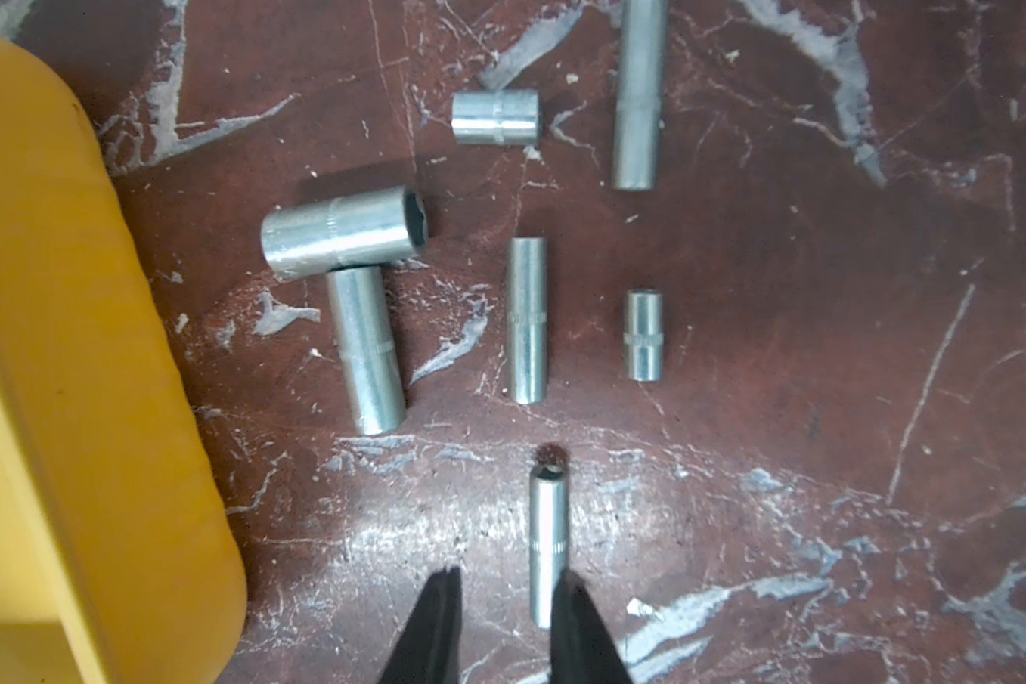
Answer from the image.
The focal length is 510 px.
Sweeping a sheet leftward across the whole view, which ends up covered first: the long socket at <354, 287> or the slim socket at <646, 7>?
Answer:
The slim socket
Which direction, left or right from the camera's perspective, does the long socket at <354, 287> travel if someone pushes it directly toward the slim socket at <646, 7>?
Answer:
Right
